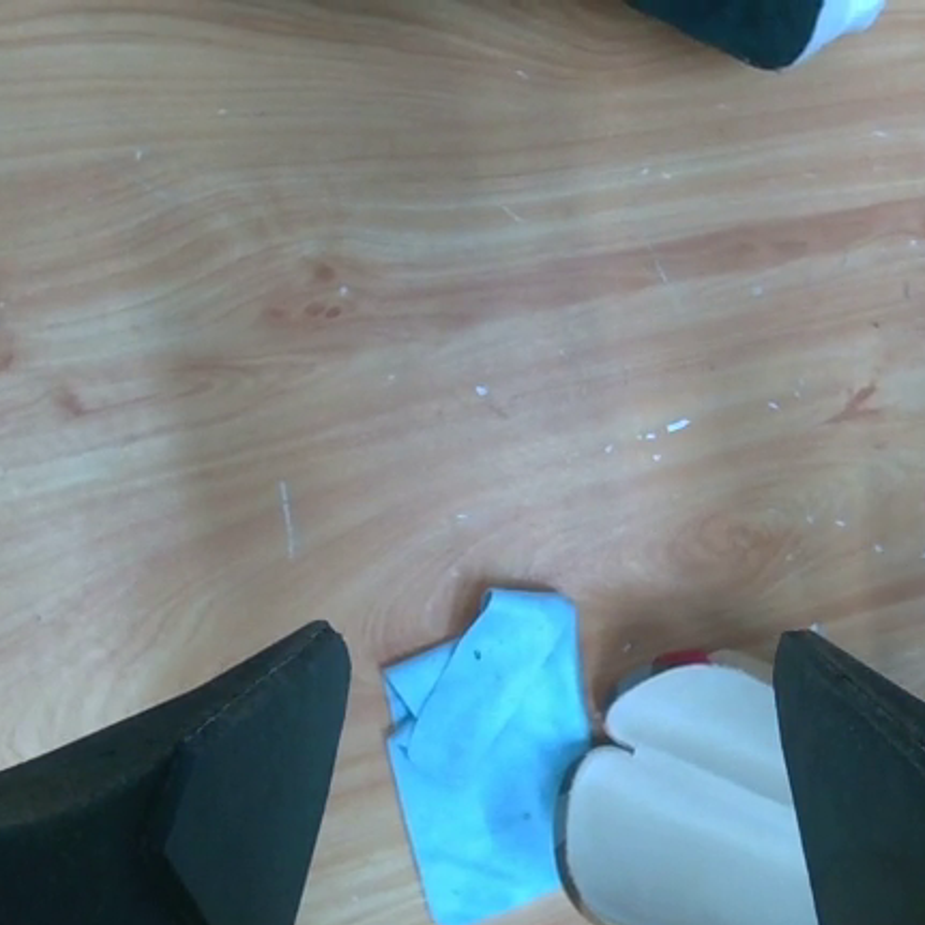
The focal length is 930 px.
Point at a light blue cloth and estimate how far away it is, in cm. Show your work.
Location: (490, 707)
Opposite edges: (393, 769), (587, 746)
Span in pixels = sqrt((587 - 393)^2 + (769 - 746)^2) = 195 px
Real span ≈ 6.7 cm
Distance = focal length * real span / span in pixels = 930 * 6.7 / 195 = 32.0 cm
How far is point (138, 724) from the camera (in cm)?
9.7
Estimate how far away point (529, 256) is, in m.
0.29
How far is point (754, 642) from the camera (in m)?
0.34
